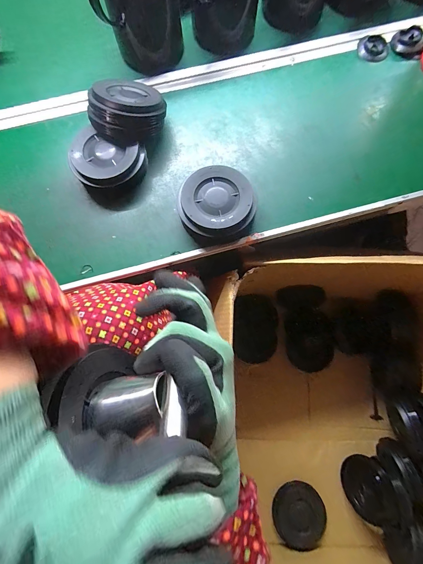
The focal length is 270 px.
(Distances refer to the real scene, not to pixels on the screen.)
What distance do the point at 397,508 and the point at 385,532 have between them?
2.84 inches

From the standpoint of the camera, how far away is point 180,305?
0.242 m

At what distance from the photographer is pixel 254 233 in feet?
1.432

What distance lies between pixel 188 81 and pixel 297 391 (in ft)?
2.549

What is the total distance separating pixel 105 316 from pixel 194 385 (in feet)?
0.524

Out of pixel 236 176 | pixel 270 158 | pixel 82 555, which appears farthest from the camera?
pixel 270 158

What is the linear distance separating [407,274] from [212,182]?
550mm

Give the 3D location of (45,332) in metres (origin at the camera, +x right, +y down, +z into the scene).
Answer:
(-0.094, 0.028, 0.157)

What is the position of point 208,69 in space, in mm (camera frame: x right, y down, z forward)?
(-5, -414, 486)

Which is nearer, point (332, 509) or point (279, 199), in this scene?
point (279, 199)

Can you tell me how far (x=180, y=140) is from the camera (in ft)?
1.538

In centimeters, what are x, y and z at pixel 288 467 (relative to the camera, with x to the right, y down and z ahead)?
(18.8, 44.9, 71.7)

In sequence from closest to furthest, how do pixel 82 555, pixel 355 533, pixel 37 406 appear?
pixel 82 555 < pixel 37 406 < pixel 355 533

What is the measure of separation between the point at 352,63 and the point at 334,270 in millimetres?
463

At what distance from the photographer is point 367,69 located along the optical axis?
0.490 metres

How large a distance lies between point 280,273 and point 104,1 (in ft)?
2.195

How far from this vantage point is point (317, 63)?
49.0 centimetres

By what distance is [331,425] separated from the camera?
28.61 inches

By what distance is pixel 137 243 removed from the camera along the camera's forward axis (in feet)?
1.433

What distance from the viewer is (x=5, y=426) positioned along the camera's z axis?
0.133 metres

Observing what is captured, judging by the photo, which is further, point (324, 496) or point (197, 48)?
point (324, 496)

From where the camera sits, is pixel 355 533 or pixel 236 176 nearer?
pixel 236 176

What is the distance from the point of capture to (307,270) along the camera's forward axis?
0.754 m
